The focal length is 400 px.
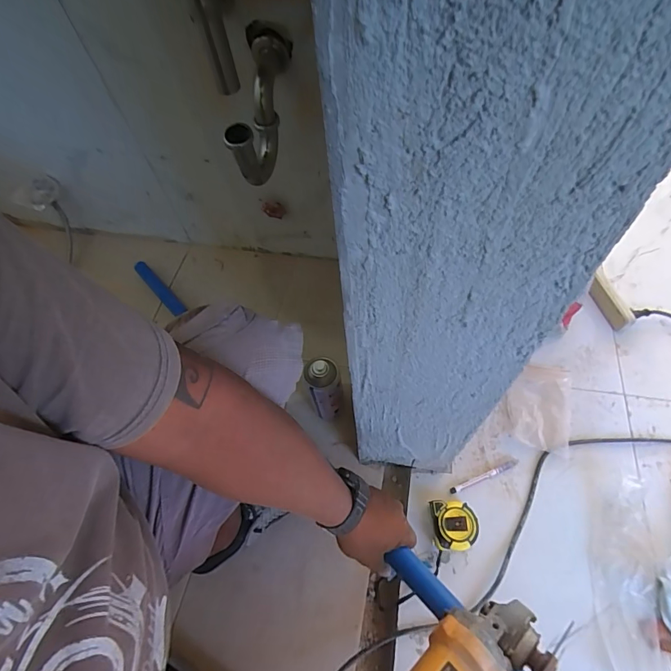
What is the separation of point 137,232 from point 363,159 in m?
1.07

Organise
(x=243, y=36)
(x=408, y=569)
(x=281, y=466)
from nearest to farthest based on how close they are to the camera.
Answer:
(x=281, y=466) → (x=408, y=569) → (x=243, y=36)

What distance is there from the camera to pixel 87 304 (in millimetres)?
242

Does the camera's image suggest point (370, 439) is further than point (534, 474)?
No

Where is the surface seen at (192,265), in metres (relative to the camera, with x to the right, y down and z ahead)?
(-0.380, -0.186, 1.072)

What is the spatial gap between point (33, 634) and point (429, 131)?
33.9 centimetres

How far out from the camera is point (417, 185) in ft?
0.68

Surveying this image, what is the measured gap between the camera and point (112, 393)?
0.815ft

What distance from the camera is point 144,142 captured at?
0.84 meters

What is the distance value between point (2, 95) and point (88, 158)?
0.633ft

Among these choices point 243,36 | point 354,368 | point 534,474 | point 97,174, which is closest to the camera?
point 354,368

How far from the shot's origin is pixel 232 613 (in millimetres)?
668

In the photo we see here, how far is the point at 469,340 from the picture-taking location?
1.076 ft

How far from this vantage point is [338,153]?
7.74 inches

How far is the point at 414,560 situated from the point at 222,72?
63.6 centimetres

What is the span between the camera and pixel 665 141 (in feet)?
0.55

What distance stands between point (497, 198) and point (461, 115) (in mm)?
50

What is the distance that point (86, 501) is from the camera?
0.820ft

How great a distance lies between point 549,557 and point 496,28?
735mm

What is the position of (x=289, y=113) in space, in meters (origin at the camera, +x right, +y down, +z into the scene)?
(-0.082, -0.390, 0.711)

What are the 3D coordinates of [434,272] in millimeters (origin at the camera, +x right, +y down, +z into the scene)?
(64, -41, 262)

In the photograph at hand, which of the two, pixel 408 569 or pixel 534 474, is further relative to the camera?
pixel 534 474

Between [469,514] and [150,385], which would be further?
[469,514]
